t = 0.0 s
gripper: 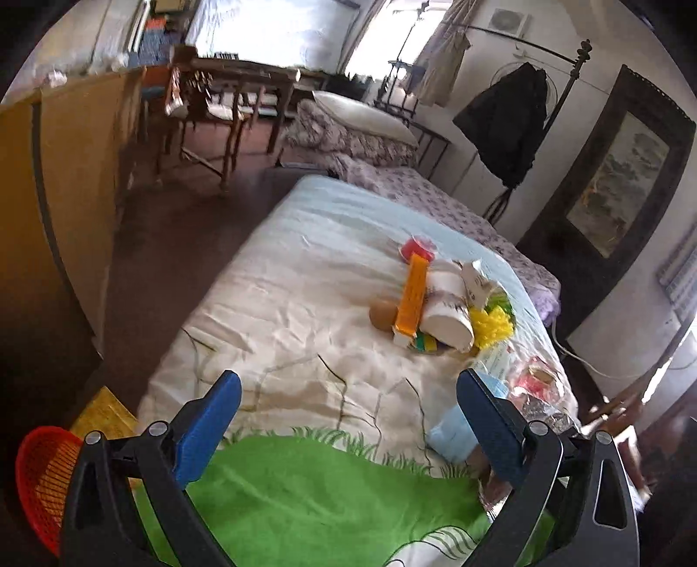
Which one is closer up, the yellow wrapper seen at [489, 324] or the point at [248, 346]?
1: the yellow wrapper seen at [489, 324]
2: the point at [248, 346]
2: the point at [248, 346]
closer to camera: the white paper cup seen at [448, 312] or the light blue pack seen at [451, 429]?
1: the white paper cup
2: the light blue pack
2: the light blue pack
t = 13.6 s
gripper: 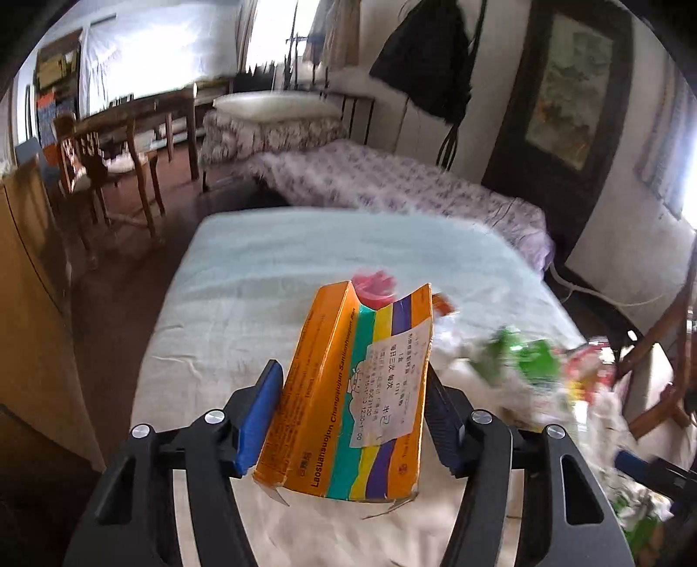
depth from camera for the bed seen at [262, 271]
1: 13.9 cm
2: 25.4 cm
2: 25.4 cm
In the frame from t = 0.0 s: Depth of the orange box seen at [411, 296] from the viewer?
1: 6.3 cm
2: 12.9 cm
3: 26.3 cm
3: 26.3 cm
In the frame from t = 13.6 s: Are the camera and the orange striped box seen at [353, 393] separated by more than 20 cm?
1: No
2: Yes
1: No
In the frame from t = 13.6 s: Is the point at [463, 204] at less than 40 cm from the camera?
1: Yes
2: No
2: No
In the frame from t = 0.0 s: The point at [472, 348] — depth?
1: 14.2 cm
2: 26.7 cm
2: 26.7 cm
